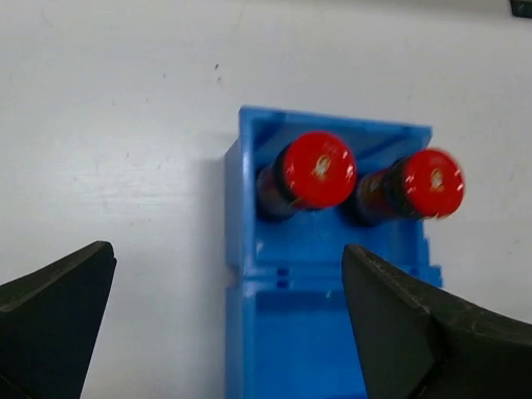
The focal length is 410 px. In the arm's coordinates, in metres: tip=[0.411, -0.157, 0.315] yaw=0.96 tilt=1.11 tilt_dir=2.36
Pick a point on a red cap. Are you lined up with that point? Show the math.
Red cap: pixel (318, 162)
Where the gripper would land if it went straight down: (148, 275)
Error right in the image ~ 0.120 m
Error up in the image ~ 0.088 m
Image right, in the arm's axes = (cos(yaw), sin(yaw)) = (cos(0.96), sin(0.96)) = (0.574, 0.819)
Image up, in the arm's axes = (-sin(yaw), cos(yaw)) = (-0.819, 0.574)
Move = error right * image right + error up * image up = 0.120 * (0.574, 0.819) + 0.088 * (-0.819, 0.574) = (-0.003, 0.149) m
Goal = tip + move = (0.411, -0.157) + (-0.003, 0.149) = (0.408, -0.008) m
Length of the move = sqrt((-0.003)**2 + 0.149**2) = 0.149 m
Lined up (within 0.02 m)? 0.149 >= 0.02, so no
